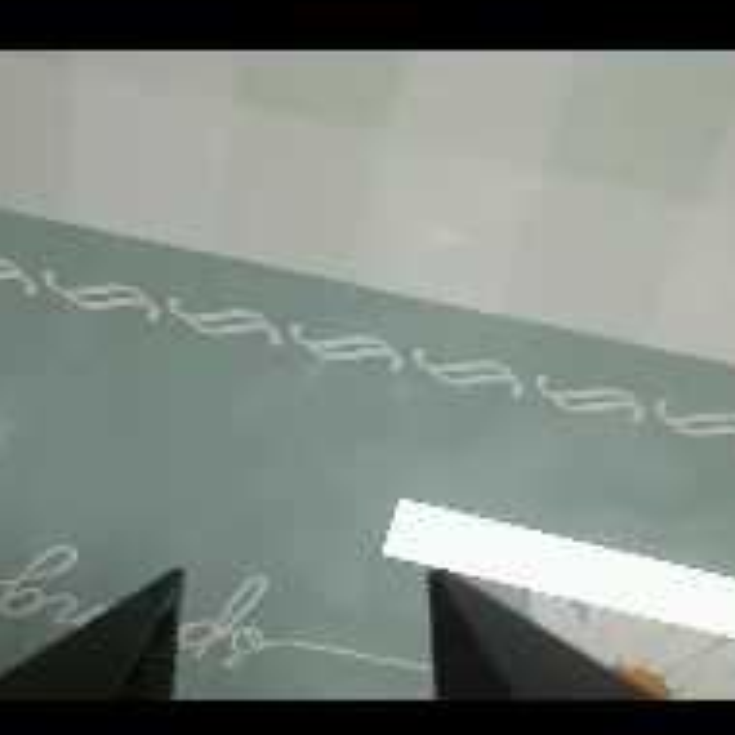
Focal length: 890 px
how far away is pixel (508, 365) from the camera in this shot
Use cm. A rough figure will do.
26 cm.
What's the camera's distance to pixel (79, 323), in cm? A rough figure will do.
25 cm.
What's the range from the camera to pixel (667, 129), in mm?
227 mm.
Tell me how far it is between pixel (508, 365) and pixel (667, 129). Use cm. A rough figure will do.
7 cm.
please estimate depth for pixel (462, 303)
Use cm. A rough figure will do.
25 cm.
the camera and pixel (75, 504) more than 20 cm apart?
Yep.
